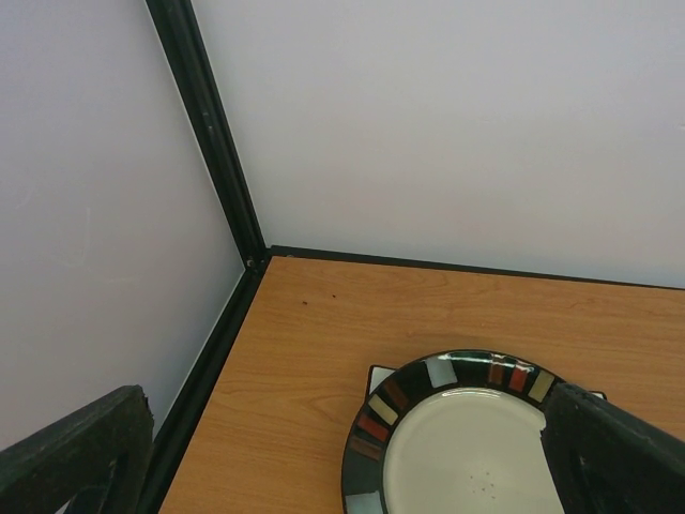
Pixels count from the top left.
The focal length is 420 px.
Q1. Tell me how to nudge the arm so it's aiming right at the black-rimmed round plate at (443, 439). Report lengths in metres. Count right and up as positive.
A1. [0.085, -0.215]

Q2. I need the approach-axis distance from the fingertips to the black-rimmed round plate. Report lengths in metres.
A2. 0.185

